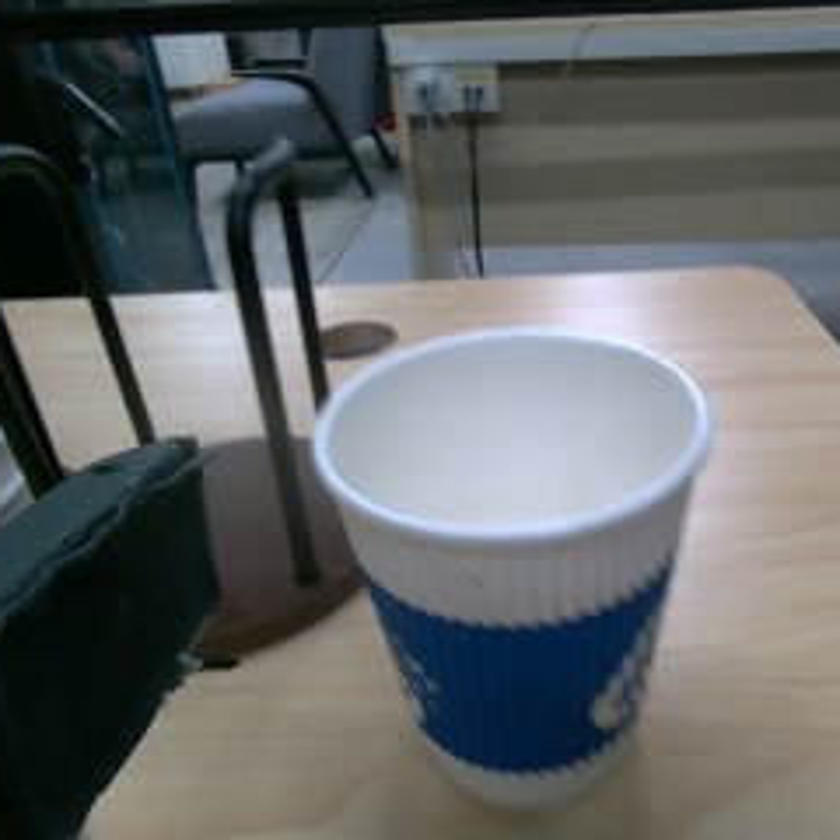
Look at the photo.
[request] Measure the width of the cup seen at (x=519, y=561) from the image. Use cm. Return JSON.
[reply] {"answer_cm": 6.4}
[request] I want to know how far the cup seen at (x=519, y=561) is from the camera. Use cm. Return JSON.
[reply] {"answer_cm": 12.7}
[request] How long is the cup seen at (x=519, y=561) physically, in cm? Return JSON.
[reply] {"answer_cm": 10.1}
